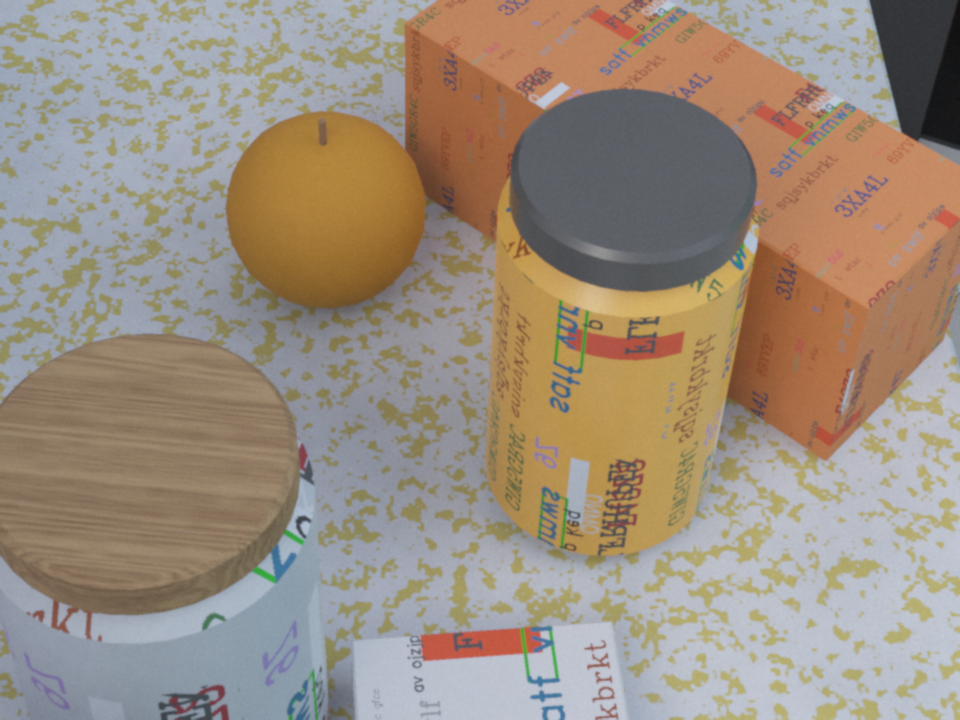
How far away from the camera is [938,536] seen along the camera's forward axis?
0.615 m

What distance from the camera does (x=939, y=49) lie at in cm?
174.5

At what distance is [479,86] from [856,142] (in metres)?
0.126

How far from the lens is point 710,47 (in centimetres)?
64.6

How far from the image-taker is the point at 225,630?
0.459 meters

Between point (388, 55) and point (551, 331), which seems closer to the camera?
point (551, 331)

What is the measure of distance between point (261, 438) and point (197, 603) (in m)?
0.043

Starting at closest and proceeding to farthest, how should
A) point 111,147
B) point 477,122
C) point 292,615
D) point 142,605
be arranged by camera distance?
point 142,605, point 292,615, point 477,122, point 111,147

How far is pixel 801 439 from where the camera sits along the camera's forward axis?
63.4 cm

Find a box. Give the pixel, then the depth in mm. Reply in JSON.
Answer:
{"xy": [819, 194], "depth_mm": 603}

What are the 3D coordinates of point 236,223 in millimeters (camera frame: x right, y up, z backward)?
(-81, 46, -640)

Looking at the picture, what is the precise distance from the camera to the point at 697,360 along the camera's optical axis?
53.5 cm

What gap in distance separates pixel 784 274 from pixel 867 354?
38 millimetres

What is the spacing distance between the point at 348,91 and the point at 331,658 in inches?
9.94

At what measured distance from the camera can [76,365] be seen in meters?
0.479

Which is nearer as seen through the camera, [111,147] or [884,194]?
[884,194]

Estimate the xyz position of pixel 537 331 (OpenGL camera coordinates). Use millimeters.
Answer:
(16, 8, -532)

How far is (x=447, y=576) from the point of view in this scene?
0.600 meters
